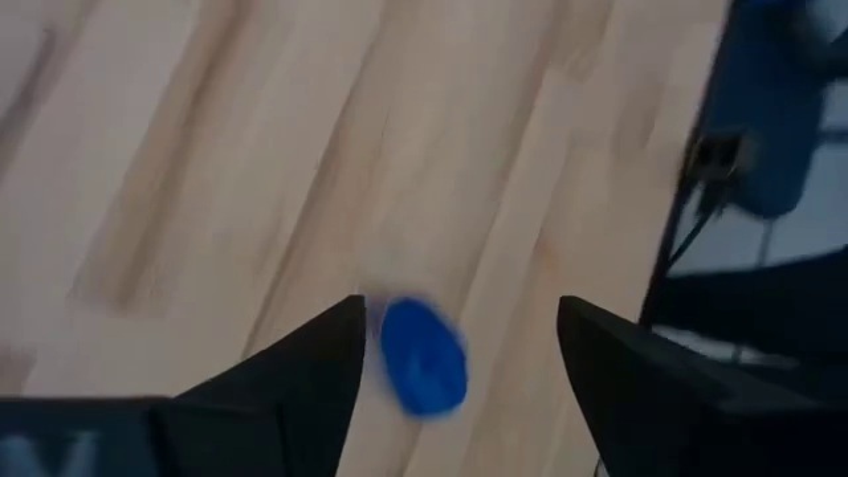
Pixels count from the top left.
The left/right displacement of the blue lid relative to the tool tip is 11 millimeters left.
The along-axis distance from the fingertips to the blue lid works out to 82 millimeters.
